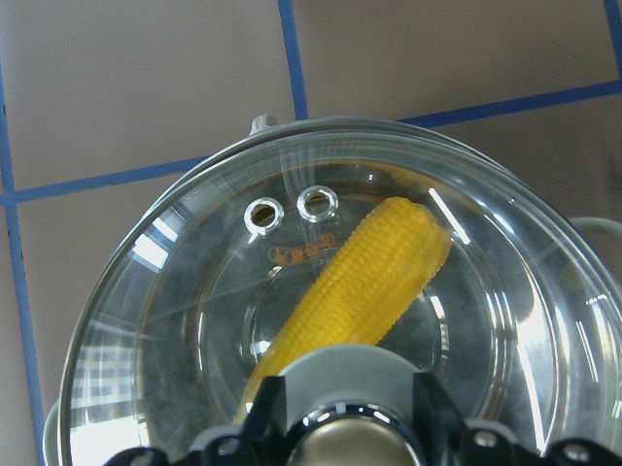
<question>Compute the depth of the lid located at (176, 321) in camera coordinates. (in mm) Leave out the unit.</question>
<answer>241</answer>
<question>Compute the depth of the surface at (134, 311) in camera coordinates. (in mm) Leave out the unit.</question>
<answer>222</answer>
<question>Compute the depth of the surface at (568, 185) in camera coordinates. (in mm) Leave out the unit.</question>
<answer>322</answer>
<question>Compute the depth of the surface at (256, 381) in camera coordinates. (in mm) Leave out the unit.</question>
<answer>259</answer>
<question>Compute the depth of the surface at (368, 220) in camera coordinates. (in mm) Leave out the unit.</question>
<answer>252</answer>
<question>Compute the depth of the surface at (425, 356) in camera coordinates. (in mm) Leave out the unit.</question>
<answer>285</answer>
